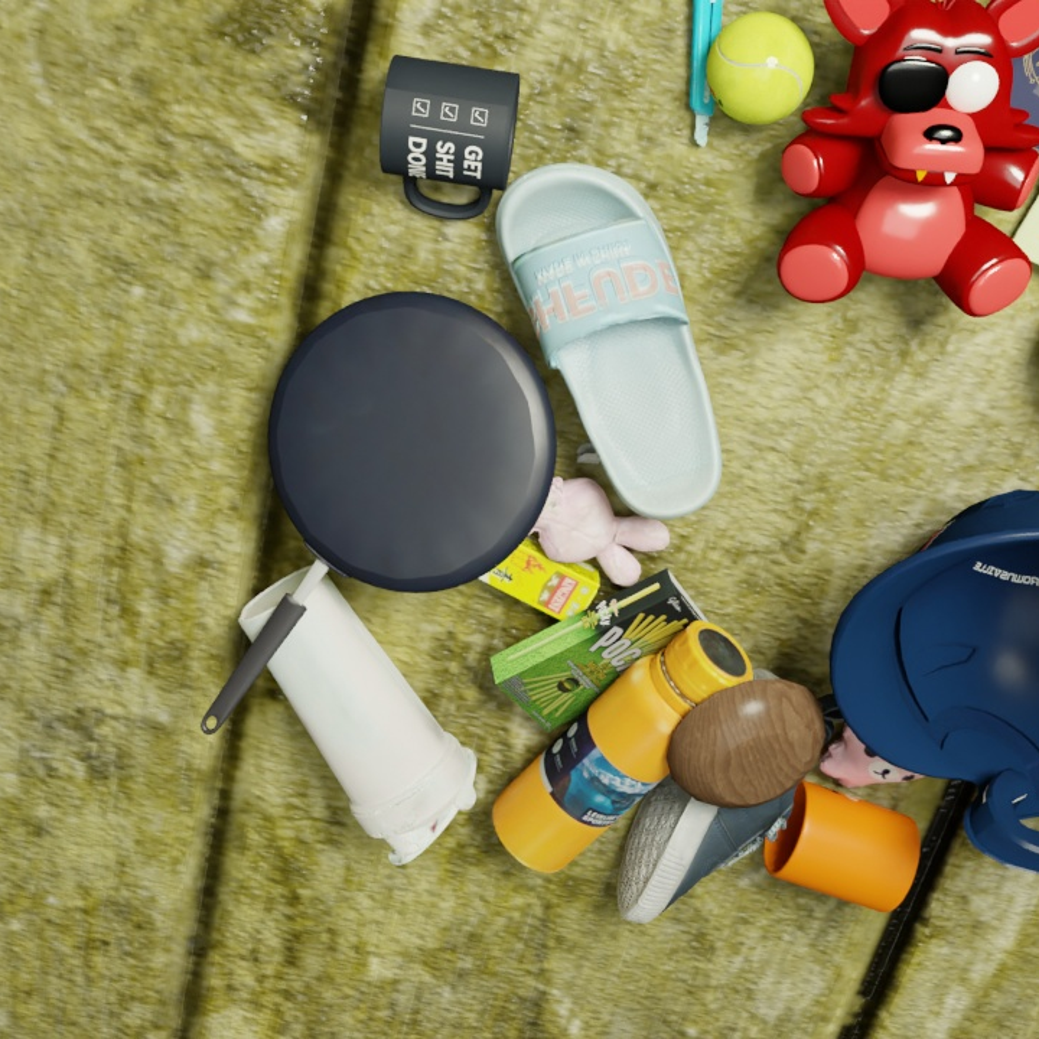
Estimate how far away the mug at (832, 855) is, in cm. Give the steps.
Edges: (768, 839), (910, 888)
Actual size across the line of sight ≈ 11.9 cm
Size in pixels = √((910 − 768)² + (888 − 839)²) = 150 px
Focal length ≈ 1320 px
Depth = focal length × actual size ÷ size in pixels = 1320 × 11.9 ÷ 150 = 104.7 cm
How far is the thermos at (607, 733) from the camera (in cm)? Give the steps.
Edges: (511, 855), (733, 638)
Actual size across the line of sight ≈ 23.0 cm
Size in pixels = √((733 − 511)² + (855 − 638)²) = 310 px
Depth = focal length × actual size ÷ size in pixels = 1320 × 23.0 ÷ 310 = 97.9 cm
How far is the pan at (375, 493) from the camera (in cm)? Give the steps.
Edges: (494, 321), (205, 732)
Actual size across the line of sight ≈ 33.7 cm
Size in pixels = √((494 − 205)² + (732 − 321)²) = 502 px
Depth = focal length × actual size ÷ size in pixels = 1320 × 33.7 ÷ 502 = 88.6 cm
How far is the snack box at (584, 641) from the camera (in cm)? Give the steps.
Edges: (515, 702), (676, 579)
Actual size across the line of sight ≈ 15.0 cm
Size in pixels = √((676 − 515)² + (702 − 579)²) = 203 px
Depth = focal length × actual size ÷ size in pixels = 1320 × 15.0 ÷ 203 = 97.5 cm
